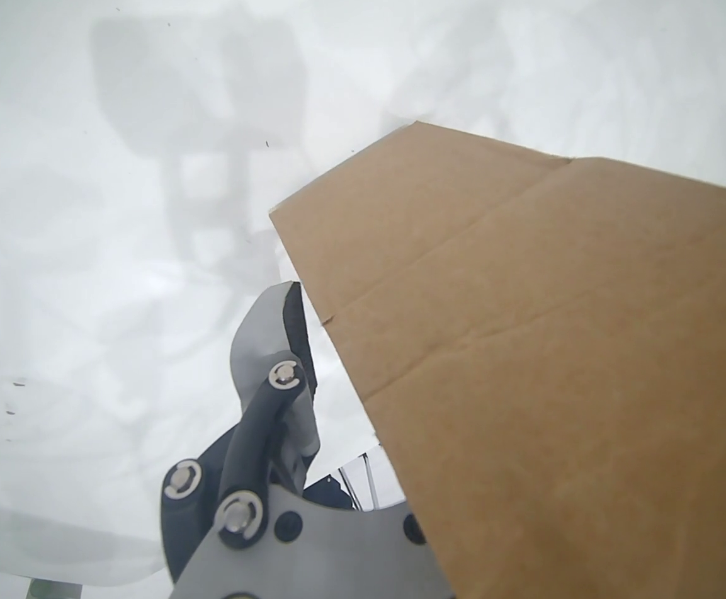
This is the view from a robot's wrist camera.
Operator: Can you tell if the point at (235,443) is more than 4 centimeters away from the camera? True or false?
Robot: True
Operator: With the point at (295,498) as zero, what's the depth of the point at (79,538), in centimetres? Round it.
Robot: About 15 centimeters
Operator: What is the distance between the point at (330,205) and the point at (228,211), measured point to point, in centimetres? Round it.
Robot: About 5 centimeters
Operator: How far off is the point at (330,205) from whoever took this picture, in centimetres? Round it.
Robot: About 12 centimeters
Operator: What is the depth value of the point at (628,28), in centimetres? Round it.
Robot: About 16 centimeters
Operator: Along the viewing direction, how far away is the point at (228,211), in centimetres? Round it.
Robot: About 13 centimeters
